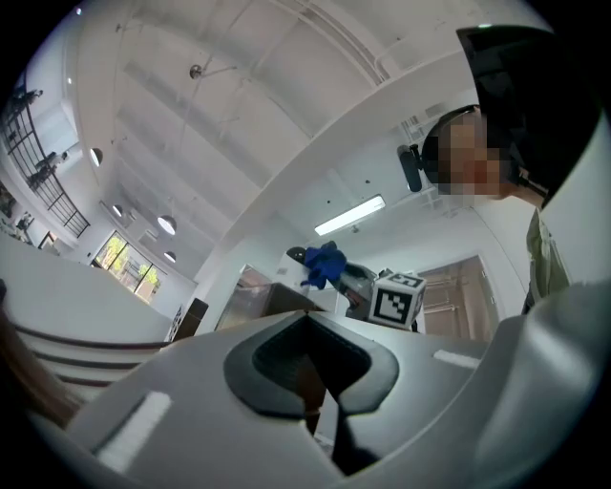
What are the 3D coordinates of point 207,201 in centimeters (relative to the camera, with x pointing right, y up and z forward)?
(-259.5, 111.8, 332.6)

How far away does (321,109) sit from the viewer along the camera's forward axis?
1.652 metres

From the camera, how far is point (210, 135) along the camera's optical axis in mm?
2099

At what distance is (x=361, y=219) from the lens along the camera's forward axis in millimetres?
2078

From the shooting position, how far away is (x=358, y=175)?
2.288m

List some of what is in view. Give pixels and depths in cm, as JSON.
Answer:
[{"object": "cloth", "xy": [324, 265], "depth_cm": 26.9}]

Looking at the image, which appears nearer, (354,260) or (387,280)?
(387,280)

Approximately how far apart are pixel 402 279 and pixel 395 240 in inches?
104.83

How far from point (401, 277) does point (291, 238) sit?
355.4 centimetres

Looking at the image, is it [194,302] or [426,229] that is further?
[426,229]

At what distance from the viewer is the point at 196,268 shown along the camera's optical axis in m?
5.139

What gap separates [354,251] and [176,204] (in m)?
5.088

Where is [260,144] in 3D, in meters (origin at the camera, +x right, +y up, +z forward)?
(-0.813, 1.768, 2.234)

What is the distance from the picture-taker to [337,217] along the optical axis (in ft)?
7.034

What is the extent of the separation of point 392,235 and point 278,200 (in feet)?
7.571

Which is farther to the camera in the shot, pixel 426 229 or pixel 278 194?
pixel 426 229

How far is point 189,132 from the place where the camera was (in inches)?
78.95

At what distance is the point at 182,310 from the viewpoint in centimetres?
421.4
